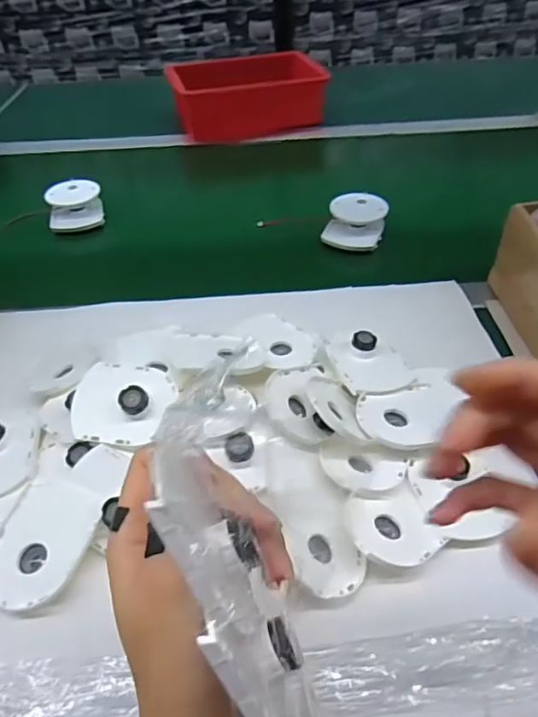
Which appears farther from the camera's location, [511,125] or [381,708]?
[511,125]

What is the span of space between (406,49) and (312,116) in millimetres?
1630

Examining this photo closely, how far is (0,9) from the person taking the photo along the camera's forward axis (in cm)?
197.0

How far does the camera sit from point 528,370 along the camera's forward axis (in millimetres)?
166

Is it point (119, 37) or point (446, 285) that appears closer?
point (446, 285)

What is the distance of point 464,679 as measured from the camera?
0.281 metres

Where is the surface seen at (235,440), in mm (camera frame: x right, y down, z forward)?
(-22, 54, 349)

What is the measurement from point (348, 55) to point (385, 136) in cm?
155.5

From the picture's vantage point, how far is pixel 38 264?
2.201ft

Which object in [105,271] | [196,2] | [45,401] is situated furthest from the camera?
[196,2]

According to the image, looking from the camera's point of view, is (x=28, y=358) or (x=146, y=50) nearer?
(x=28, y=358)

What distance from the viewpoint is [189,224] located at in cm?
76.6

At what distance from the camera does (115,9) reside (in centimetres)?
197.9

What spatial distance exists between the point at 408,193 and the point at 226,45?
154.1 centimetres

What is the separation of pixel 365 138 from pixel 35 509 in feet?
2.527

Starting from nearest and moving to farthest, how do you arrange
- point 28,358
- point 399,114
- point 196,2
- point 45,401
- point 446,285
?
point 45,401, point 28,358, point 446,285, point 399,114, point 196,2

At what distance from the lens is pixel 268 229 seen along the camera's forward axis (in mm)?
785

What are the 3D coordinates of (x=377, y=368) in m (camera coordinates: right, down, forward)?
(0.086, 0.008, 0.415)

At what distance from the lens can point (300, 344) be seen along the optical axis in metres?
0.433

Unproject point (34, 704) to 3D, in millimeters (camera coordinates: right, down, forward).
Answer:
(-124, 183, 277)

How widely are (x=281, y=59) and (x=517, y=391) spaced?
0.903m

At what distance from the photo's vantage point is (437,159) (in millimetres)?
875

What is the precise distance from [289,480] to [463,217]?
0.722 m
